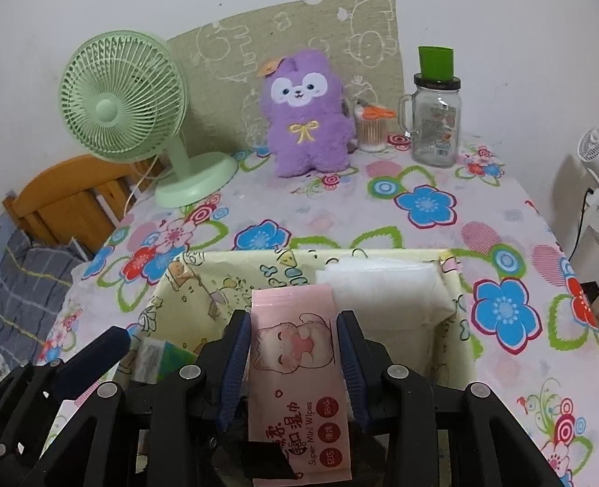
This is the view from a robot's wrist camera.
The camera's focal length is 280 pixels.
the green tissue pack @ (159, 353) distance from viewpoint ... 14.3 cm.
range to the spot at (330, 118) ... 40.3 cm.
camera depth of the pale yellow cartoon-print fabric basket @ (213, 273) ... 20.3 cm.
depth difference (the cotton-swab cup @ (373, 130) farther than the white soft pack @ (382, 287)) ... 29.9 cm.
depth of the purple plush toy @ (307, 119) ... 40.0 cm.
